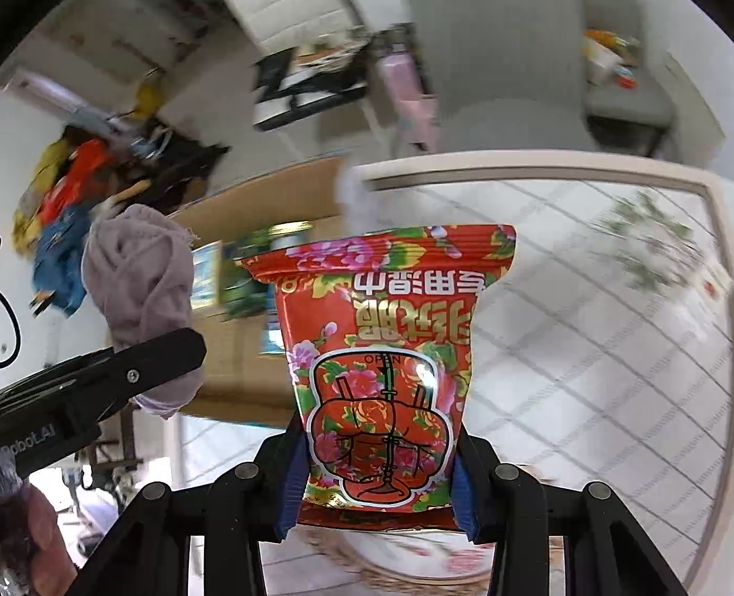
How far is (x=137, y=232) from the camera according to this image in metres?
0.112

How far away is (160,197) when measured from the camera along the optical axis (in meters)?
1.566

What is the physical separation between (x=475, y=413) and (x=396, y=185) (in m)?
0.277

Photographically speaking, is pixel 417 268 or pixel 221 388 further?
pixel 221 388

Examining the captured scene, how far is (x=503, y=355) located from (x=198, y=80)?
3.546 meters

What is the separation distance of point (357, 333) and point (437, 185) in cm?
32.4

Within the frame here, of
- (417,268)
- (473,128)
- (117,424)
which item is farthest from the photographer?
(117,424)

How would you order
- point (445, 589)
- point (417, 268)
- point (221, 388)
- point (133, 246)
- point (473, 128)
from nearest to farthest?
point (417, 268) < point (133, 246) < point (445, 589) < point (221, 388) < point (473, 128)

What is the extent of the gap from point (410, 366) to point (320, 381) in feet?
0.086

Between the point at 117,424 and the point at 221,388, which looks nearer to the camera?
the point at 221,388

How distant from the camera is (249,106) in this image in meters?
1.775

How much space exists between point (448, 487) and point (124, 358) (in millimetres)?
121

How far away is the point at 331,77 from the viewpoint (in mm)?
866

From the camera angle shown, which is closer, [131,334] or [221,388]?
[131,334]

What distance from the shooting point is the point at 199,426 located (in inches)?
16.45

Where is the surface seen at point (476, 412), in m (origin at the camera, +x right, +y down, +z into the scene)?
(0.110, 0.113, 0.294)

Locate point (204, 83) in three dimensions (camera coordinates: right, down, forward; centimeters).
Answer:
(-151.7, -205.2, 224.4)

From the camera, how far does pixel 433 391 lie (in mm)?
86

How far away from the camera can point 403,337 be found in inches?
3.35

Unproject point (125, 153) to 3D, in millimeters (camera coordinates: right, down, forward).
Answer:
(-1540, -965, 1480)

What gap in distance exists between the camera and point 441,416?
0.282 ft

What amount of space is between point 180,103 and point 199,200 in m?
3.118

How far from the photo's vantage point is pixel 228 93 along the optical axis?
6.439ft
